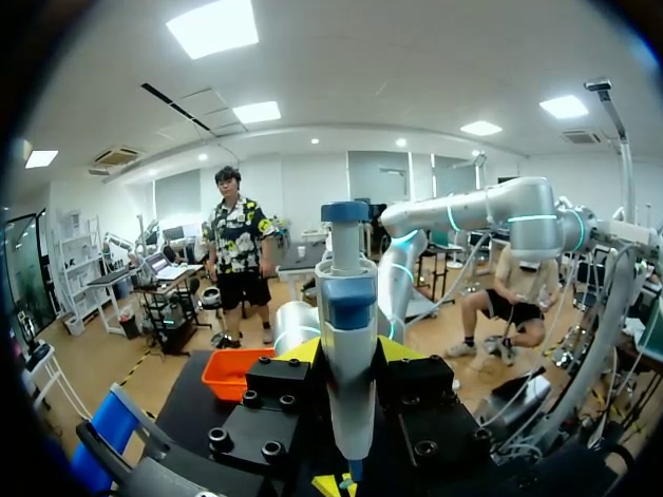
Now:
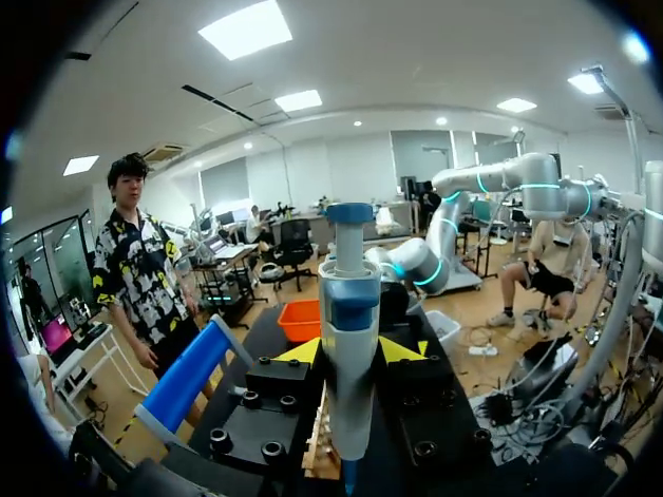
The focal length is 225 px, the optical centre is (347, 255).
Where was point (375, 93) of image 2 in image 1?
[336, 109]
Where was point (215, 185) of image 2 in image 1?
[168, 196]
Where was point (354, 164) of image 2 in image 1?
[308, 183]
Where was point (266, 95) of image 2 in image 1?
[224, 103]
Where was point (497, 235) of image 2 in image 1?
[453, 259]
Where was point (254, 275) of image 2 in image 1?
[197, 300]
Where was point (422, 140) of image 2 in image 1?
[379, 161]
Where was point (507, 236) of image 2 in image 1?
[463, 260]
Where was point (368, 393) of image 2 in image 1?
on the gripper
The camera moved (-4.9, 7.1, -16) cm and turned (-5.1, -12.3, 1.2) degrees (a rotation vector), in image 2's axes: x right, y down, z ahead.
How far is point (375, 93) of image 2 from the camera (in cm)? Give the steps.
Same point in image 1: (336, 109)
Lens distortion: too large to triangulate
Depth by eye: about 273.1 cm
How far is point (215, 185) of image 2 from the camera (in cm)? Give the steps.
Same point in image 1: (168, 196)
Lens distortion: too large to triangulate
Depth by eye: about 526.5 cm
